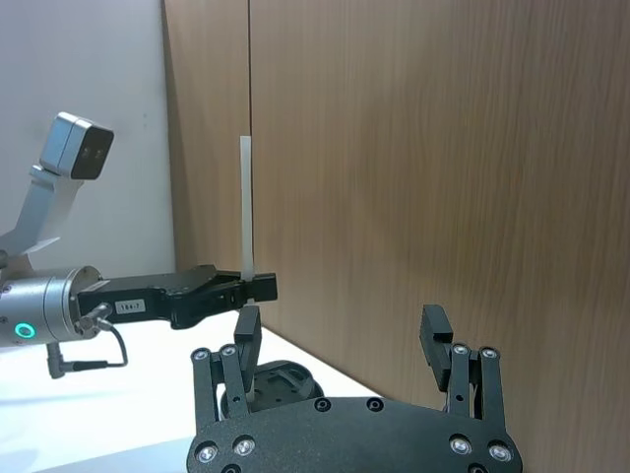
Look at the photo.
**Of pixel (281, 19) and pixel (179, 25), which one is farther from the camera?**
Looking at pixel (179, 25) and pixel (281, 19), the one further back is pixel (179, 25).

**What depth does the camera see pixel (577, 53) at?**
The camera depth at pixel (577, 53) is 294mm.

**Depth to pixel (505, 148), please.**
Pixel (505, 148) appears at a camera distance of 343mm.

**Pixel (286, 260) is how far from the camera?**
From the lens, pixel (286, 260) is about 616mm away.

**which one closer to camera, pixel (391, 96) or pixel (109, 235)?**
For pixel (391, 96) versus pixel (109, 235), closer to the camera is pixel (391, 96).

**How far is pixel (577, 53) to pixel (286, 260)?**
The real-world distance between pixel (577, 53) and pixel (286, 260) is approximately 444mm.

